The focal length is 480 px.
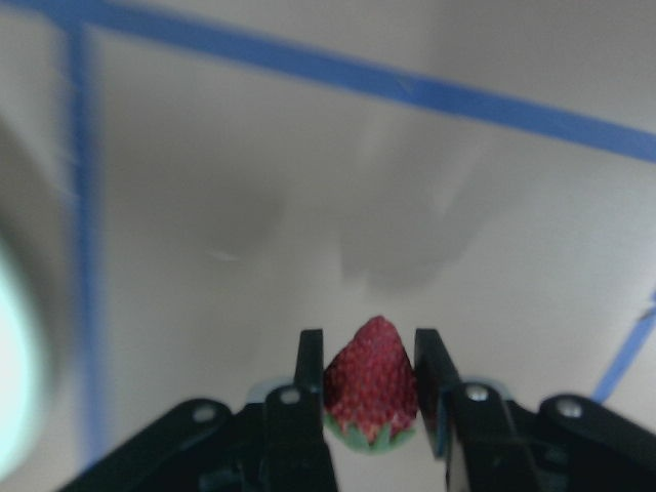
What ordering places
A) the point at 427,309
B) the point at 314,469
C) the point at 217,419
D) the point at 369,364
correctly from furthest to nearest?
the point at 427,309
the point at 369,364
the point at 217,419
the point at 314,469

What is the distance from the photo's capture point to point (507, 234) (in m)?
0.164

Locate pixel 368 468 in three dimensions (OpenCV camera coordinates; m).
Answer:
(0.015, 0.104, 0.221)

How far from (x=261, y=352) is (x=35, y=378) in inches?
3.25

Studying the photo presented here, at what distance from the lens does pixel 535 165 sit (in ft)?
0.501

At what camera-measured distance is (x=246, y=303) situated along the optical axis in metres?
0.174

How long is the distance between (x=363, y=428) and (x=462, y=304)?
7.2 cm

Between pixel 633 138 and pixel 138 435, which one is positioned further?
pixel 633 138

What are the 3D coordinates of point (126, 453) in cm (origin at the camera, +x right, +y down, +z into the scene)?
(-4.0, 4.0, 9.2)

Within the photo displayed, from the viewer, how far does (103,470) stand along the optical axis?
87mm

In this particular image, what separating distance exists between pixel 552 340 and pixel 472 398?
0.103 metres

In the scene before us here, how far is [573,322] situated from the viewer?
0.624 feet

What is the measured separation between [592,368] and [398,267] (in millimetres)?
106

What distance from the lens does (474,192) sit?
156 mm

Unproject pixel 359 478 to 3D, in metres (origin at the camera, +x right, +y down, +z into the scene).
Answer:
(0.011, 0.109, 0.223)

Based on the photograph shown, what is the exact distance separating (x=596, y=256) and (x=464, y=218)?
0.054 meters

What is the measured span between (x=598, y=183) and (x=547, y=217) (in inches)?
0.74

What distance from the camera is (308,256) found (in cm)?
16.5

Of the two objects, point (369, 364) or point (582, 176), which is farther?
point (582, 176)

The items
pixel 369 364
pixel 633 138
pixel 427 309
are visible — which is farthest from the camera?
pixel 427 309

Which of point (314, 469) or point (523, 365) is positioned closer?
point (314, 469)

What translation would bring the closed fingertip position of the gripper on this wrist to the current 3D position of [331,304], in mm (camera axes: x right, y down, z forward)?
(-13, -16, 17)

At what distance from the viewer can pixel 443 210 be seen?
158 millimetres

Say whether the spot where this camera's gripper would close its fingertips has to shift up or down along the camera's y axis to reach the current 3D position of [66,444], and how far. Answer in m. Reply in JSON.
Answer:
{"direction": "down", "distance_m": 0.043}

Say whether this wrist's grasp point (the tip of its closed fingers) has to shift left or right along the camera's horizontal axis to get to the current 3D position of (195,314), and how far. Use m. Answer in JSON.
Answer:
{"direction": "left", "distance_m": 0.063}

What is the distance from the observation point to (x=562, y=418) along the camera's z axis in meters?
0.100

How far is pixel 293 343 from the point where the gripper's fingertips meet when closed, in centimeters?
3.9
